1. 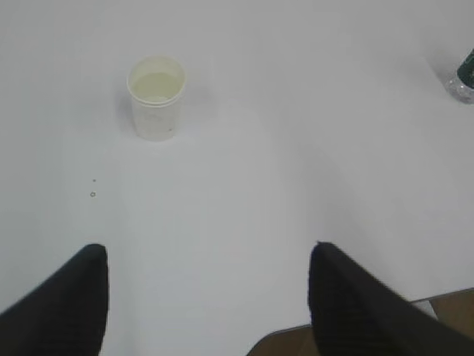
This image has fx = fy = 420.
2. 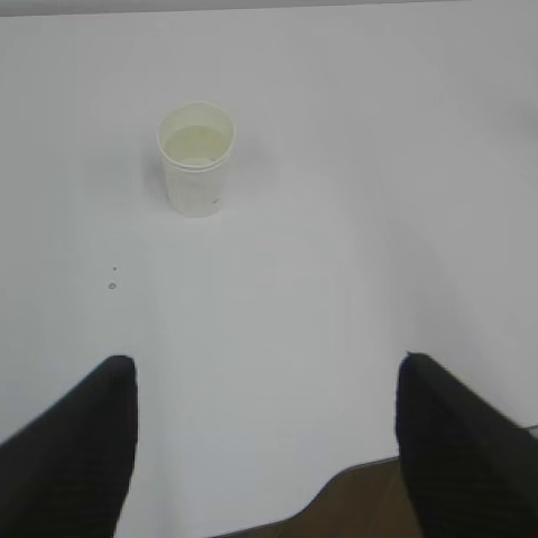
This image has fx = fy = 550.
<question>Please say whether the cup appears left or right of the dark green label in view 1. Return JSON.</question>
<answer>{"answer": "left"}</answer>
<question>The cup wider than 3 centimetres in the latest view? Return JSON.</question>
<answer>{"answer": true}</answer>
